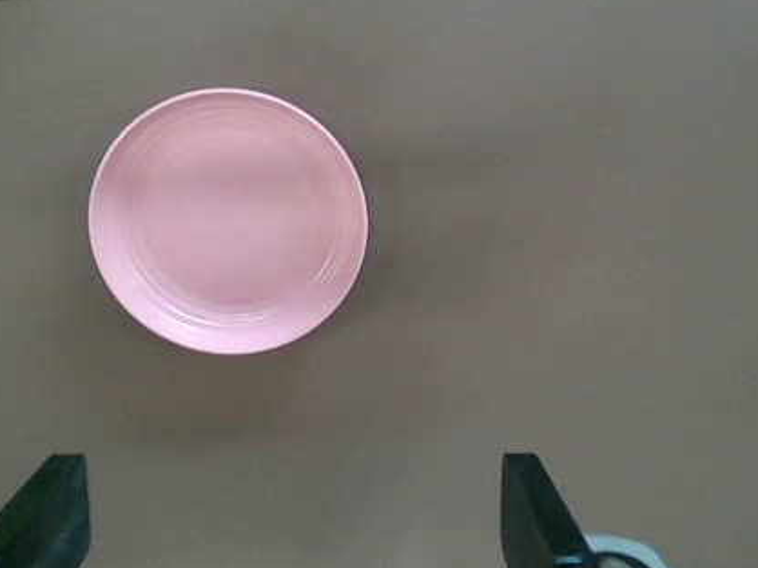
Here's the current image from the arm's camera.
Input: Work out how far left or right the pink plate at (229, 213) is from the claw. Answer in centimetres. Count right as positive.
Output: -7.3
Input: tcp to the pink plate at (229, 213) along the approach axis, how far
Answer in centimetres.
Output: 36.3
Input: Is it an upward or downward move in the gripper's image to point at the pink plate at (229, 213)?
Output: up
